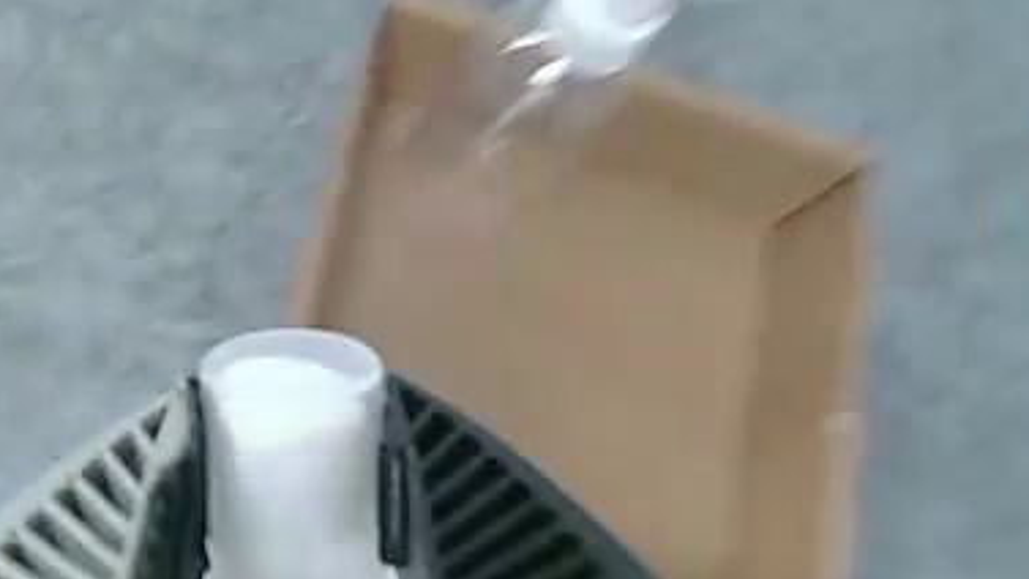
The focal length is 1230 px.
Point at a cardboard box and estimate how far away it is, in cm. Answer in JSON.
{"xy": [803, 419], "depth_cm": 34.7}
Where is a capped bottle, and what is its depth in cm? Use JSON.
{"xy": [596, 23], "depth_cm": 28.4}
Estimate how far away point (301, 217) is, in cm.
33.6
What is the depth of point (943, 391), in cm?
36.6
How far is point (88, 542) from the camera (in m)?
0.107
